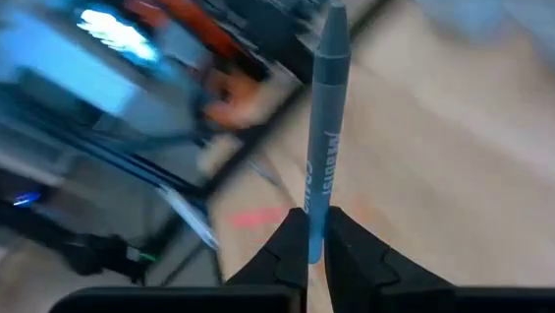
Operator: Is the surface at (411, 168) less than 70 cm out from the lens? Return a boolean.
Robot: True
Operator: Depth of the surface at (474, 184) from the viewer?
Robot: 33.2 cm
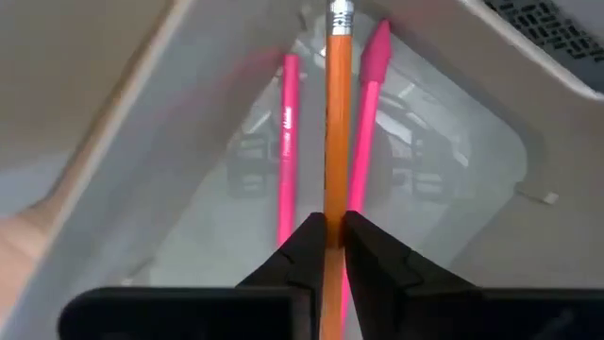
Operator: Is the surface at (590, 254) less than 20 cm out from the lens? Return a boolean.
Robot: True
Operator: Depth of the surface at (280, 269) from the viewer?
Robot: 6.4 cm
